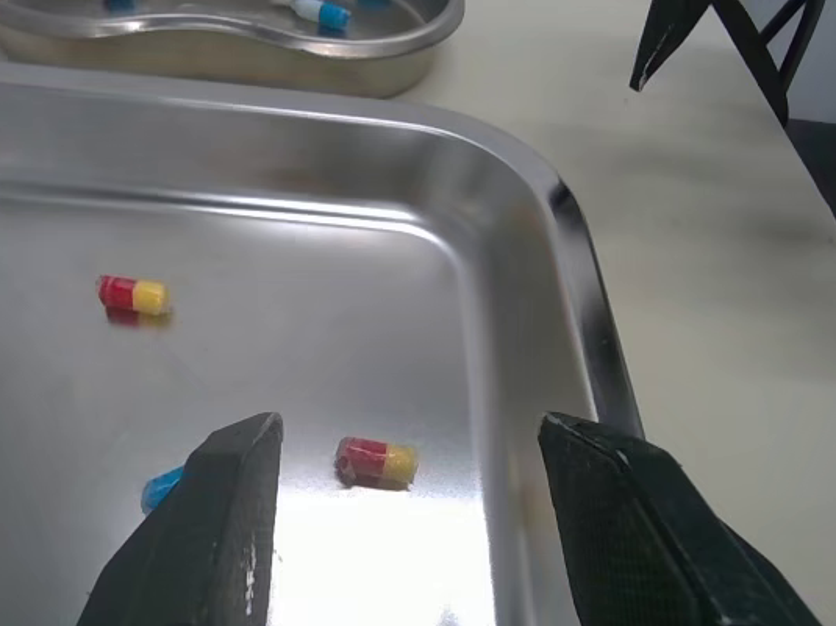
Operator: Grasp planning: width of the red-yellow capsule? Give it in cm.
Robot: Roughly 1.1 cm
